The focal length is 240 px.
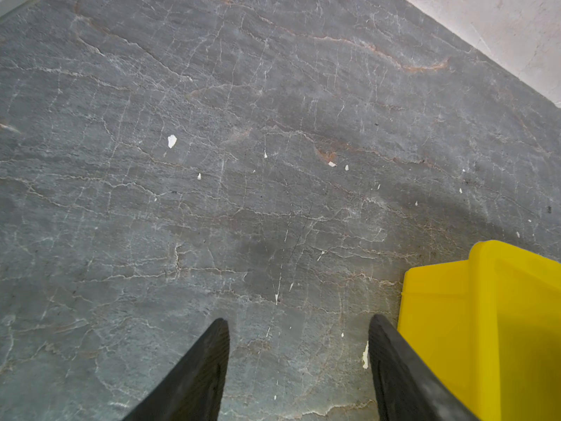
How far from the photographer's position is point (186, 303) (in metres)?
0.158

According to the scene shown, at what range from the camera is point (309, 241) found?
0.600 ft

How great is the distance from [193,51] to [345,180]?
0.565 ft

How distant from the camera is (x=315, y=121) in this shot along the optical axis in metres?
0.214

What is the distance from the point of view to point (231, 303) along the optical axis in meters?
0.162

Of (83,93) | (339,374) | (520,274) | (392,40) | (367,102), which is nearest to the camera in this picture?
(520,274)

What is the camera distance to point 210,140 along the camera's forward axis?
19.2 centimetres

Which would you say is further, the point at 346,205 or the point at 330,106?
the point at 330,106

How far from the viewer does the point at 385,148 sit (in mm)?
220

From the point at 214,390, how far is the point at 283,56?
24.8 cm

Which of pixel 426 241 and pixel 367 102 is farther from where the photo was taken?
pixel 367 102

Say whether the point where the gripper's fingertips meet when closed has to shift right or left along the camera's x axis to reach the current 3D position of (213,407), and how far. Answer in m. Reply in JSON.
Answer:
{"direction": "left", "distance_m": 0.030}

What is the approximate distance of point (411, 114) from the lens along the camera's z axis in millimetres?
239

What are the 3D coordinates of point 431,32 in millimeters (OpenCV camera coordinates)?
(199, -218, 285)

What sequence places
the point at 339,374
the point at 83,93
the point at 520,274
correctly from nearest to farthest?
the point at 520,274 < the point at 339,374 < the point at 83,93

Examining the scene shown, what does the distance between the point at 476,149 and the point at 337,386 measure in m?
0.262

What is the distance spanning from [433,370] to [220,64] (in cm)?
26.4

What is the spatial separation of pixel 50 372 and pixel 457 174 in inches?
13.26

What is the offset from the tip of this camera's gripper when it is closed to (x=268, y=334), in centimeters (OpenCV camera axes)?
(-1.4, 2.9, 6.5)

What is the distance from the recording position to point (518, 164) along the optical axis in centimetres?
24.8

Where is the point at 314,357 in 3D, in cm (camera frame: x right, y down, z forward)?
(2.4, 9.2, 16.1)

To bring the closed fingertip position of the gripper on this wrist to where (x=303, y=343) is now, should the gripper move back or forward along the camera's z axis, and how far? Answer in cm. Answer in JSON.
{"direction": "forward", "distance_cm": 6.7}

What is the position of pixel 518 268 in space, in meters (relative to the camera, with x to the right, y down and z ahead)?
(0.135, 0.031, 0.124)

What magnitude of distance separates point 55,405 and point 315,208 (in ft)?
0.596

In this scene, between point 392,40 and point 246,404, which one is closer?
point 246,404

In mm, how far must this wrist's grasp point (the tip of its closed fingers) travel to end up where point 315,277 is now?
83

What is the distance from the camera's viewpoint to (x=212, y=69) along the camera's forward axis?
0.690ft
